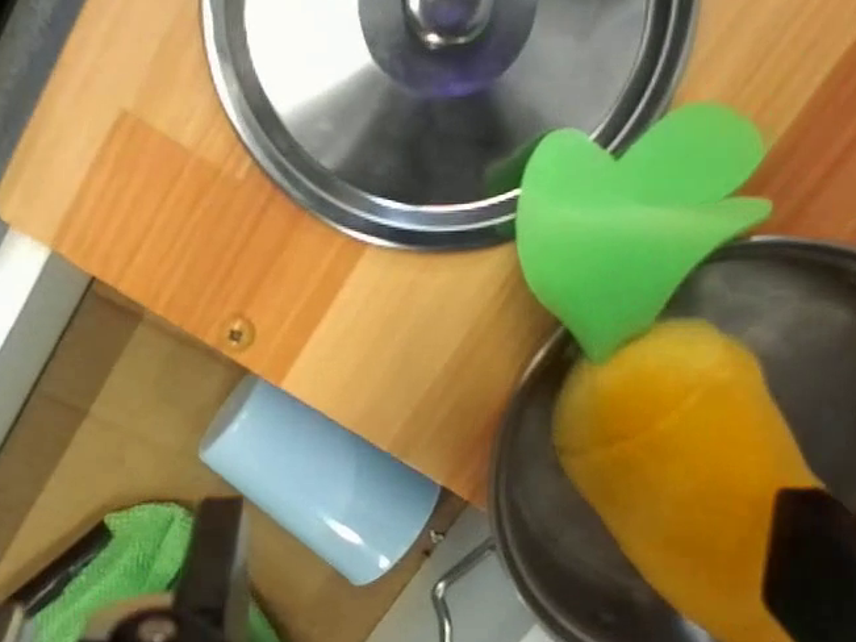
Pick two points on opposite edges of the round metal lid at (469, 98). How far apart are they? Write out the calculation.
Real span ≈ 9.2 cm
Edges: (221, 98), (669, 98)
Apparent span = 669 - 221 = 448 px
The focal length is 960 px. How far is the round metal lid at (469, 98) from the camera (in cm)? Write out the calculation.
Distance = focal length * real span / apparent span = 960 * 9.2 / 448 = 19.7 cm
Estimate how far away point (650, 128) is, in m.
0.194
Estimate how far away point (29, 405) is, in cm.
31.9
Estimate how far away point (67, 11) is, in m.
0.735
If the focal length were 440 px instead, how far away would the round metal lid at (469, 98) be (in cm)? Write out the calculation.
Distance = focal length * real span / apparent span = 440 * 9.2 / 448 = 9.0 cm
